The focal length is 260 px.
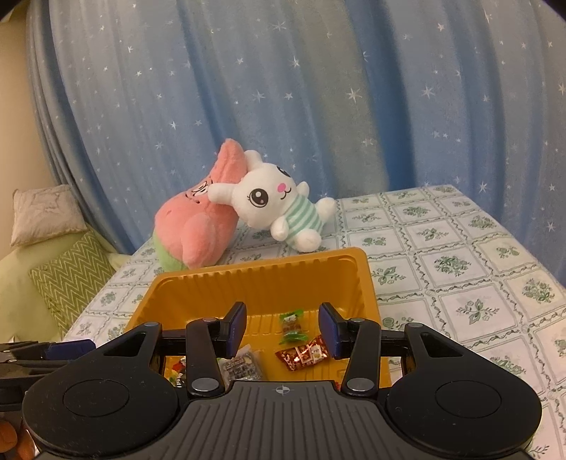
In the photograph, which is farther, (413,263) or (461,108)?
(461,108)

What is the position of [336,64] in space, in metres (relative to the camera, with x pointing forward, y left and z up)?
(0.441, -0.111, 0.368)

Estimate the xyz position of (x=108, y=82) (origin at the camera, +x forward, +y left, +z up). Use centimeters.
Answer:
(71.0, 66.8, 62.4)

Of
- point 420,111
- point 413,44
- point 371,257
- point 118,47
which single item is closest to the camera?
point 371,257

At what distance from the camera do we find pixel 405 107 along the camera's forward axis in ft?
1.70

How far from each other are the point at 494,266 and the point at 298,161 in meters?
0.53

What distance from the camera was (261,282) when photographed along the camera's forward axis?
0.30 metres

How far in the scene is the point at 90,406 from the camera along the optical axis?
0.04m

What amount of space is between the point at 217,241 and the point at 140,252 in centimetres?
34.3

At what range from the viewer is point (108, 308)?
0.42m

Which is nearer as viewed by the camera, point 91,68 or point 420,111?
point 420,111

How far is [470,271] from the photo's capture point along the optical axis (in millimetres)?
286

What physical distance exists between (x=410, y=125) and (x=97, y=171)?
4.218 feet

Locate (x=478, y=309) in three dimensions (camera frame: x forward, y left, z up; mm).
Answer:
(236, -224, -74)

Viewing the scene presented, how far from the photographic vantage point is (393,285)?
1.025 ft

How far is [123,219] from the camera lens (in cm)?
113.5

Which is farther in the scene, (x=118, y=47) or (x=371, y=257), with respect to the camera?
(x=118, y=47)

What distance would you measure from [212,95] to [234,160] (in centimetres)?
45.1

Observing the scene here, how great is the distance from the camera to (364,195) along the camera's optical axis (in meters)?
0.58

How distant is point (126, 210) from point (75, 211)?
309 millimetres

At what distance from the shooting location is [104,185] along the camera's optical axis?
3.424 feet

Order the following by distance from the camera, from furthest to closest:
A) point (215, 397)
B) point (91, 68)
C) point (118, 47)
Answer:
point (91, 68) → point (118, 47) → point (215, 397)

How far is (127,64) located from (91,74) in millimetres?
295
